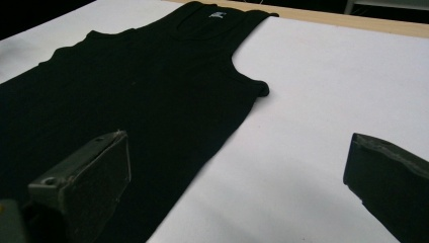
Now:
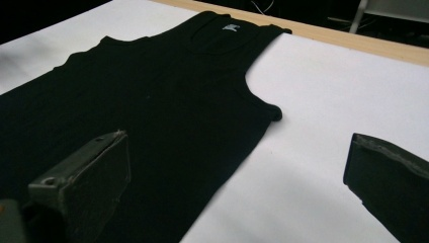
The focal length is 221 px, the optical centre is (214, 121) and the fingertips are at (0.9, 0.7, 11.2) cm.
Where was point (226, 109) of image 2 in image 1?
[212, 89]
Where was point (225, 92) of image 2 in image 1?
[211, 73]
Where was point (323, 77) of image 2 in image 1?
[310, 53]
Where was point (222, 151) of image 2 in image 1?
[208, 128]
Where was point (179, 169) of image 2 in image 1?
[165, 148]
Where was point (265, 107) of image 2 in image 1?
[251, 83]
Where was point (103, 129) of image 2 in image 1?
[89, 116]
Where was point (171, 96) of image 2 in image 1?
[157, 81]
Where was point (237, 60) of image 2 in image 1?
[223, 43]
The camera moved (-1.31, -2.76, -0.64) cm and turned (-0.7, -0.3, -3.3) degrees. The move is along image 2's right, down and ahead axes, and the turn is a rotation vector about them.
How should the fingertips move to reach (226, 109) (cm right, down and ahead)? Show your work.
Match in image 1: (212, 89)
Lens distortion: small
Without the rotation = (212, 89) rotated by (0.7, 0.3, 3.3) degrees = (215, 86)
Disparity in y = 86 − 109 = -23 px
Pixels from centre = 86 − 121 = -35 px
Depth = (focal length × move down − pixels from centre × move ahead) / disparity = (221 × (-2.76) − (-35) × (-0.64)) / (-23) = (-609.96 − 22.4) / (-23) = -632.36 / (-23) = 27.5 cm
Right of the camera = (x − centre x) × depth / focal length = (226 − 214) × 27.5 / 221 = 1.5 cm
Down from the camera = (y − centre y) × depth / focal length = (109 − 121) × 27.5 / 221 = -1.5 cm
From the fingertips = (right, down, depth) − fingertips = (1.5, -1.5, 27.5) − (0.9, 0.7, 11.2) = (0.6, -2.2, 16.3) cm
Would the fingertips close on that exact spot? no
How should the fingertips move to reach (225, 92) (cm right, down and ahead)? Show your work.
Match in image 1: (211, 73)
Lens distortion: small
Without the rotation = (211, 73) rotated by (0.7, 0.3, 3.3) degrees = (215, 70)
Disparity in y = 70 − 92 = -22 px
Pixels from centre = 70 − 121 = -51 px
Depth = (focal length × move down − pixels from centre × move ahead) / disparity = (221 × (-2.76) − (-51) × (-0.64)) / (-22) = (-609.96 − 32.64) / (-22) = -642.6 / (-22) = 29.2 cm
Right of the camera = (x − centre x) × depth / focal length = (225 − 214) × 29.2 / 221 = 1.5 cm
Down from the camera = (y − centre y) × depth / focal length = (92 − 121) × 29.2 / 221 = -3.8 cm
From the fingertips = (right, down, depth) − fingertips = (1.5, -3.8, 29.2) − (0.9, 0.7, 11.2) = (0.6, -4.5, 18.0) cm
Would the fingertips close on that exact spot? no
